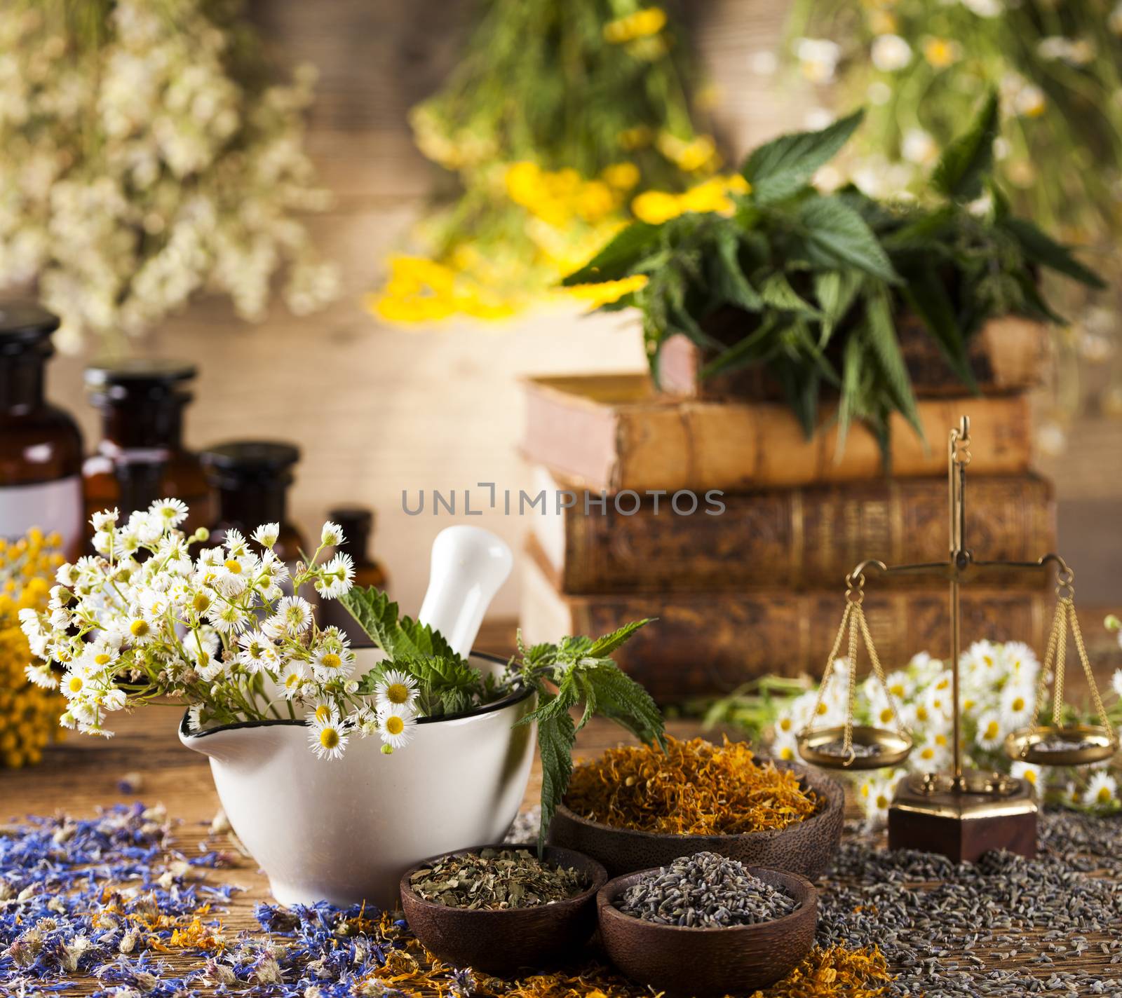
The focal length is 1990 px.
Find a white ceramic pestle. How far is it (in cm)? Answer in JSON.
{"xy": [463, 582], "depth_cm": 86.9}
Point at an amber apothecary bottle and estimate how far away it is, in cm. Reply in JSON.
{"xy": [143, 441], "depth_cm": 115.6}
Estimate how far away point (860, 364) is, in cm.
104.5
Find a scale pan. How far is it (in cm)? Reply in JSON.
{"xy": [863, 748], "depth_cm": 88.6}
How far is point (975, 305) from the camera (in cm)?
106.6
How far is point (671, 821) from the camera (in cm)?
80.0
